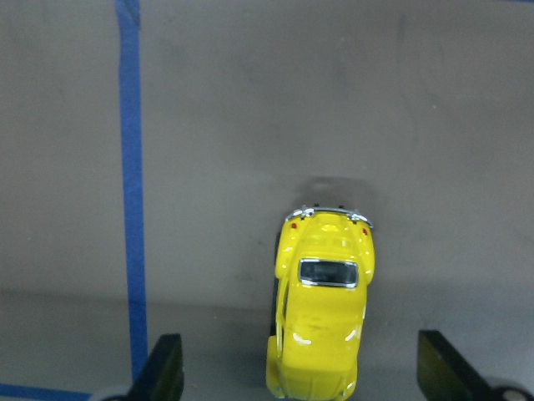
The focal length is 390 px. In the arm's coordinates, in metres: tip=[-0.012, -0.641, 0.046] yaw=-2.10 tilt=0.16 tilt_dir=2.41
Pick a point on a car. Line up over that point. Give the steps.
Car: at (325, 248)
Spot straight below the gripper: (296, 332)
Gap right in the picture ≈ 0.013 m
Gap up in the picture ≈ 0.033 m
Picture right, in the arm's axes = (cos(yaw), sin(yaw)) = (cos(-2.10), sin(-2.10)) = (-0.505, -0.863)
Picture up, in the arm's axes = (-sin(yaw), cos(yaw)) = (0.863, -0.505)
Move = gap right × picture right + gap up × picture up = 0.013 × (-0.505, -0.863) + 0.033 × (0.863, -0.505) = (0.022, -0.028) m
Target = tip + move = (-0.012, -0.641) + (0.022, -0.028) = (0.010, -0.669) m
Length of the move = √(0.022² + (-0.028)²) = 0.036 m
Lined up to begin with (within 0.02 m)? 0.036 ≥ 0.02, so no
